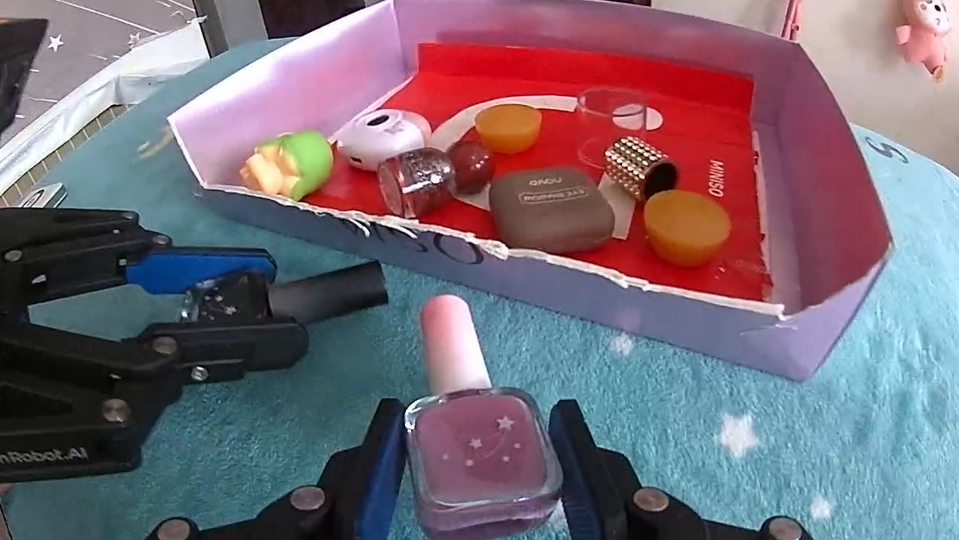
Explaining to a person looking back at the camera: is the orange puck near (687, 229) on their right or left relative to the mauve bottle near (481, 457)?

Left

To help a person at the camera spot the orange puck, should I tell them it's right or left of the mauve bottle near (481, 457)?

Right

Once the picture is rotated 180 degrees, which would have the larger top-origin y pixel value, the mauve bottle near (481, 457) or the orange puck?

The orange puck

